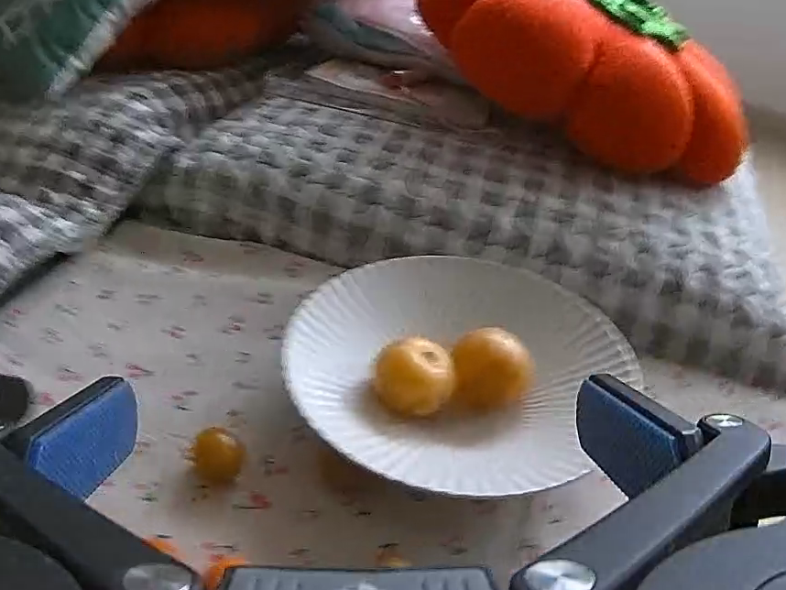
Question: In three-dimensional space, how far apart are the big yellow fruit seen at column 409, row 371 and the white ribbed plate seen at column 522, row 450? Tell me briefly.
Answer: 0.078 metres

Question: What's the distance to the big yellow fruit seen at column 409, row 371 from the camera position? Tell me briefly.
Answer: Looks like 0.377 metres.

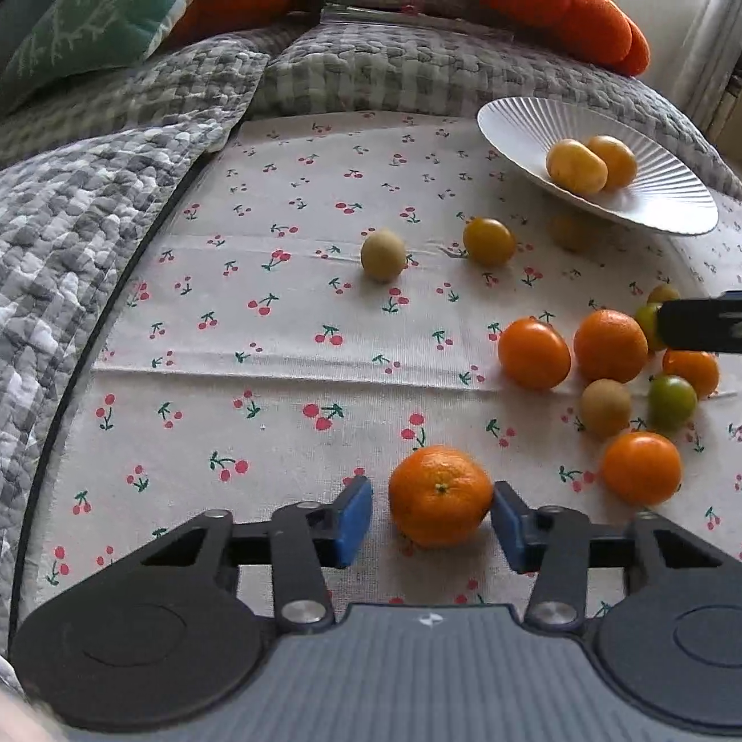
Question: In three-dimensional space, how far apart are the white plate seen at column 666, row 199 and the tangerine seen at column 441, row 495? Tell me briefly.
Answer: 0.322 metres

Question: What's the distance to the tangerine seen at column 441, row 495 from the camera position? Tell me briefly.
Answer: Looks like 0.135 metres.

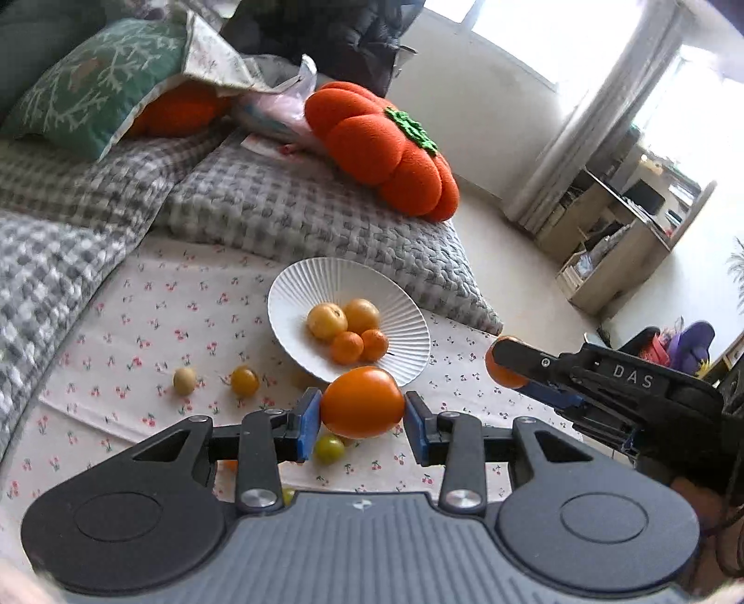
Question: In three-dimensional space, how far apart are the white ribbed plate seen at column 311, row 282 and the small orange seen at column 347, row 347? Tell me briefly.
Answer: 0.118 metres

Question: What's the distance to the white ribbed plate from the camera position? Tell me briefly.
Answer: Looks like 0.452 metres.

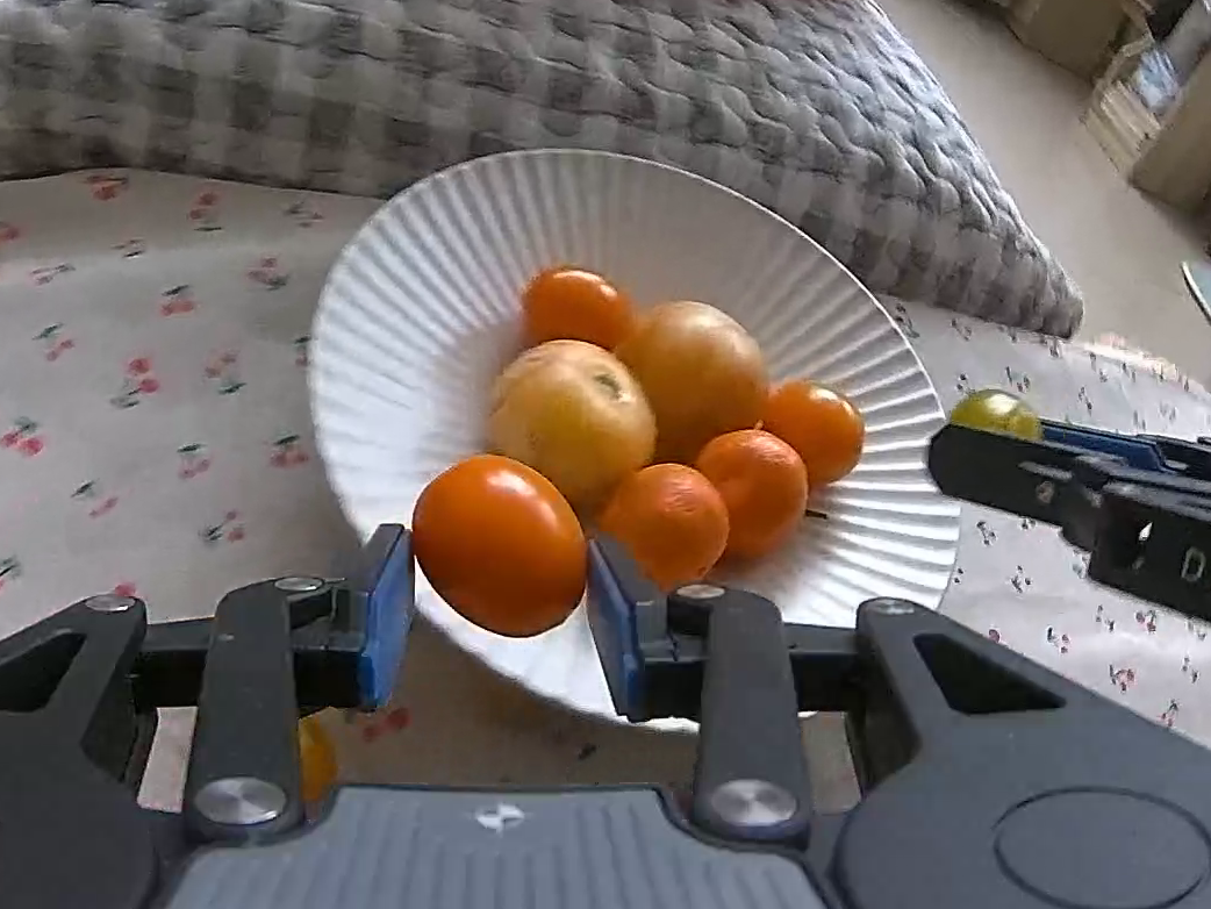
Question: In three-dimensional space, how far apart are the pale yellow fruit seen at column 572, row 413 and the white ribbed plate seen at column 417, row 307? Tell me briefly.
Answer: 0.062 metres

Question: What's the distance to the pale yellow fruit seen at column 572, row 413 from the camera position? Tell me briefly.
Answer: Looks like 0.235 metres.

